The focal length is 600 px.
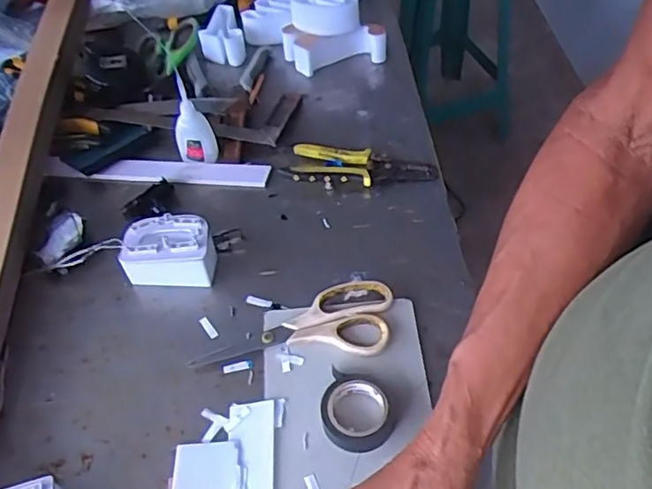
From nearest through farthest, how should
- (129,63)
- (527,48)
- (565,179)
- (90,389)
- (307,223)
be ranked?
1. (565,179)
2. (90,389)
3. (307,223)
4. (129,63)
5. (527,48)

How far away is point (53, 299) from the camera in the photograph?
1.971ft

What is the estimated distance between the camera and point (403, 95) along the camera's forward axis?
78.9cm

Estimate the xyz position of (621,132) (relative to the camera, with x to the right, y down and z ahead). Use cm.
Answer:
(17.6, -6.6, 35.8)

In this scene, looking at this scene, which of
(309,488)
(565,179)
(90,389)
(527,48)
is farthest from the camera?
(527,48)

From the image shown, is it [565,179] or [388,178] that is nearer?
[565,179]

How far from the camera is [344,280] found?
58.7 centimetres

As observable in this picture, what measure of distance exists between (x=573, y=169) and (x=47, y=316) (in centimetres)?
49.2

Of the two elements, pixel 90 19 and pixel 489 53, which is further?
pixel 489 53

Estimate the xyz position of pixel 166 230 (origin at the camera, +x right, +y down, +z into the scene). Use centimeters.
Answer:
(-15.5, -1.3, 58.4)

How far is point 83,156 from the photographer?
70.8 cm

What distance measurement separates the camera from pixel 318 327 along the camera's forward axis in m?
0.542

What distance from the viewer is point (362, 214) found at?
647 millimetres

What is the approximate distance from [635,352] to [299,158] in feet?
1.592

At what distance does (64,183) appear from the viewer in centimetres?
70.0

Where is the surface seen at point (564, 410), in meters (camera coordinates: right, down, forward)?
(0.114, 0.080, 0.288)

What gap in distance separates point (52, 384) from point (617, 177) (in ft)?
1.589

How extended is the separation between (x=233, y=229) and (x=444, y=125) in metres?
1.309

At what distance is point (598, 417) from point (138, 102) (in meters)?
0.676

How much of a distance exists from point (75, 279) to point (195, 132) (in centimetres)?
20.7

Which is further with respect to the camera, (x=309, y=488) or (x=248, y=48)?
(x=248, y=48)

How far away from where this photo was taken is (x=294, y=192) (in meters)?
0.665

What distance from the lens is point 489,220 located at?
195.9cm
